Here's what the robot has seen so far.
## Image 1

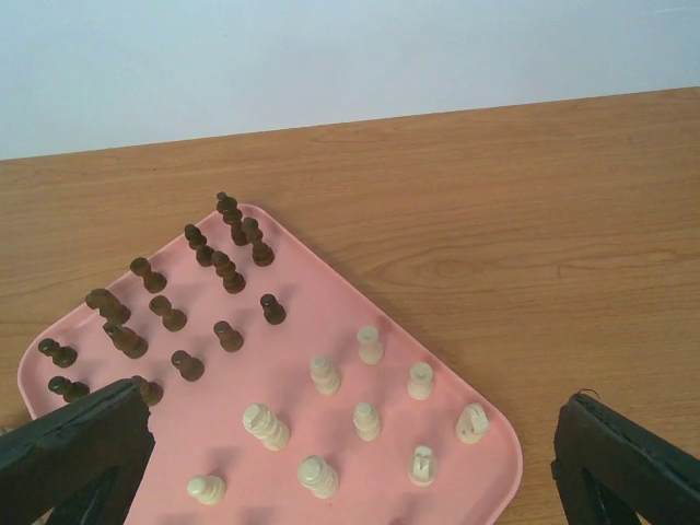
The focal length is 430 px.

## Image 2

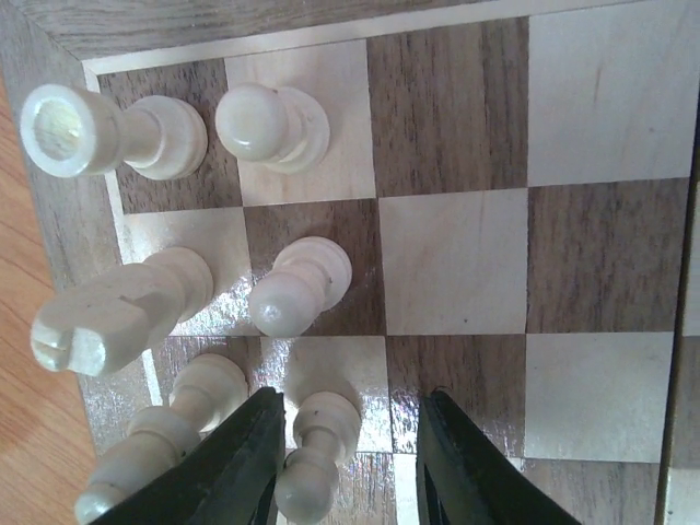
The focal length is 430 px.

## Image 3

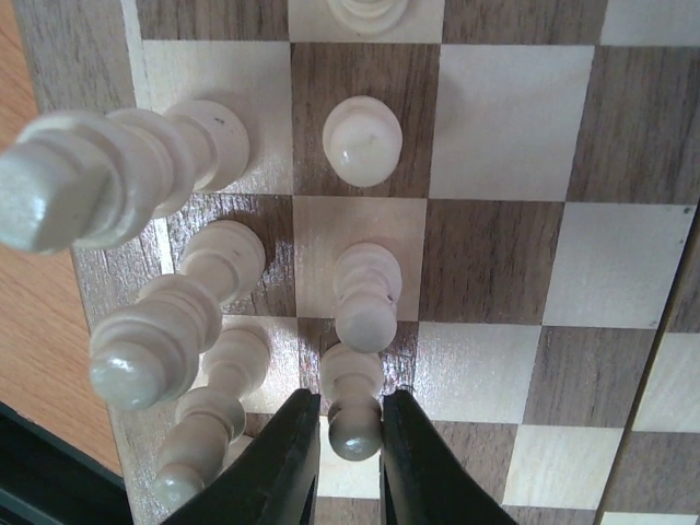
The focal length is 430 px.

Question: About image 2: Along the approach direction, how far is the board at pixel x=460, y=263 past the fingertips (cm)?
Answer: 0.9 cm or so.

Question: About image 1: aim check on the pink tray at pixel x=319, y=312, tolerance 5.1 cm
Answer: No.

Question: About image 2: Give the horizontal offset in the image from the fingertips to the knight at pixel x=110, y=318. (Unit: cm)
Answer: Something like 4.0 cm to the left.

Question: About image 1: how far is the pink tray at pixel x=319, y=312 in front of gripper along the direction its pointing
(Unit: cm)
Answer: 20.2 cm ahead.

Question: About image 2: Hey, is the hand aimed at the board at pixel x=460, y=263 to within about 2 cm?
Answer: No.

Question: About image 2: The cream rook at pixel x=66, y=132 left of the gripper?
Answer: Yes.

